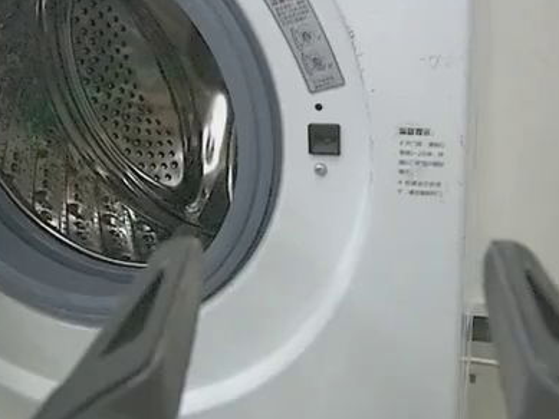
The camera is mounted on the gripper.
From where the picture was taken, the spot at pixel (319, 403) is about 53.6 centimetres away.
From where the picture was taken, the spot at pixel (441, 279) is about 46.6 centimetres away.
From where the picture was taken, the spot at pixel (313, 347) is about 51.8 centimetres away.
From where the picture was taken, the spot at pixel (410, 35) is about 41.7 centimetres away.
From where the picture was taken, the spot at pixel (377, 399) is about 52.0 centimetres away.
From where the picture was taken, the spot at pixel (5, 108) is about 69.8 centimetres away.
